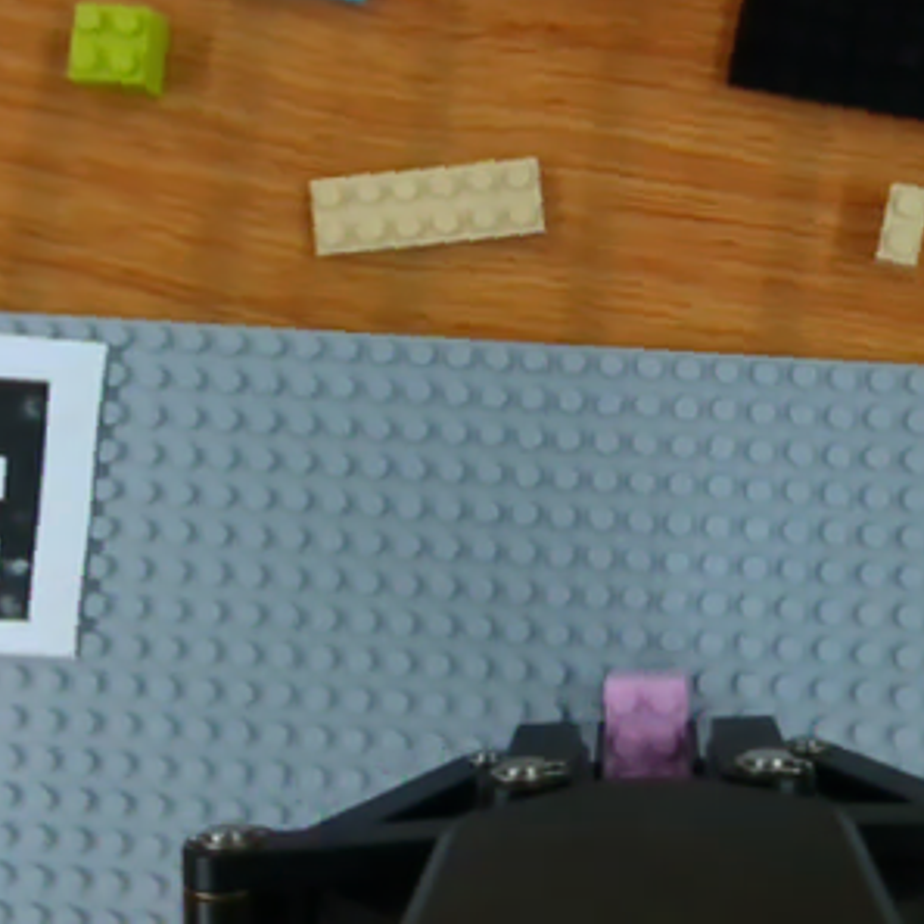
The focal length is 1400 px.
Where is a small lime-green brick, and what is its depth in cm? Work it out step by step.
Position in the image: (122, 32)
Opposite edges: (114, 86), (125, 9)
Apparent size = sqrt((125 - 114)^2 + (86 - 9)^2) = 78 px
Real size ≈ 1.6 cm
Depth = focal length * real size / apparent size = 1400 * 1.6 / 78 = 28.7 cm
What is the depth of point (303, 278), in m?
0.298
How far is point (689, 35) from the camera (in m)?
0.298
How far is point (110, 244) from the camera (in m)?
0.300
